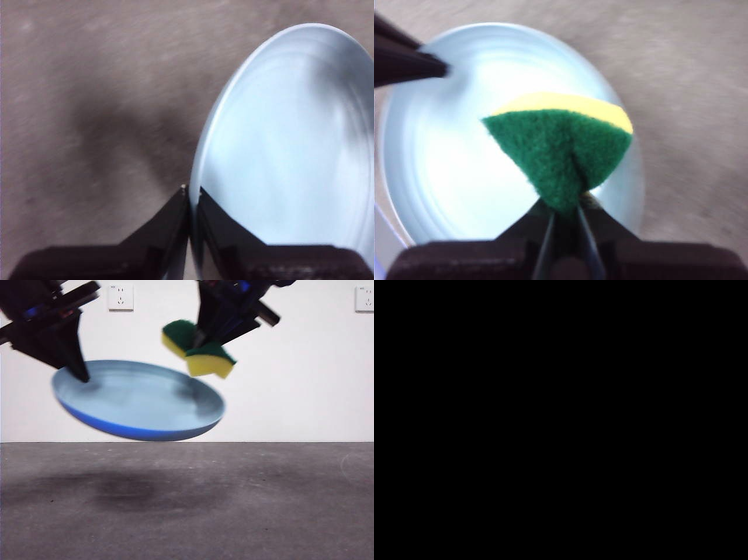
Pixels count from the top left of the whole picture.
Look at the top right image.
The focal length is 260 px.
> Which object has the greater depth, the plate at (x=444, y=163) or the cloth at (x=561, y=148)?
plate
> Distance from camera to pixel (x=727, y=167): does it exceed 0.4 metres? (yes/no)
no
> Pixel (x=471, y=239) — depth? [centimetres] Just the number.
22.6
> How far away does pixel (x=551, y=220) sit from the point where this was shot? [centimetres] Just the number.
9.3
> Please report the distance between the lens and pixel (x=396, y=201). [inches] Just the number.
8.5
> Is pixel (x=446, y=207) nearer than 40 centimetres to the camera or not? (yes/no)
yes
